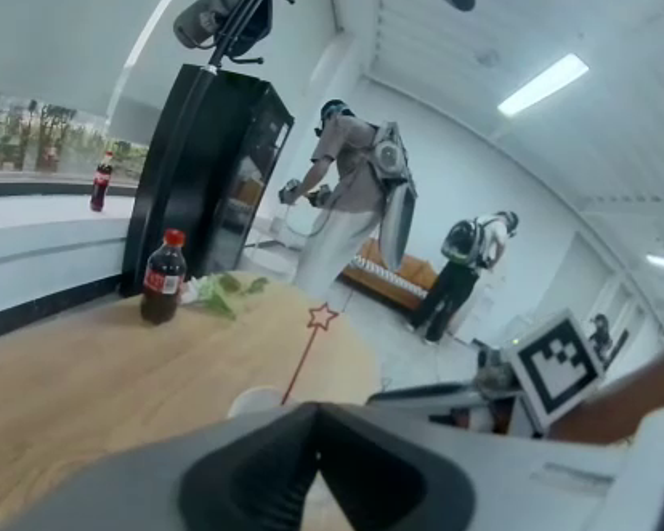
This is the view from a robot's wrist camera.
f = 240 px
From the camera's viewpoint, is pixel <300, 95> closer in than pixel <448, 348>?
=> Yes
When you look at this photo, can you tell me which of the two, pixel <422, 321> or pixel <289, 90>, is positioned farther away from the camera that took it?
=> Pixel <422, 321>
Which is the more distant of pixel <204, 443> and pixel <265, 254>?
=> Pixel <265, 254>
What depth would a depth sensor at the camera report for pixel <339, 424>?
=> 8 centimeters
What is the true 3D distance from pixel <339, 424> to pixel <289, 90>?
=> 236 centimeters
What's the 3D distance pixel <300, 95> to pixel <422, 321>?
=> 257 centimeters
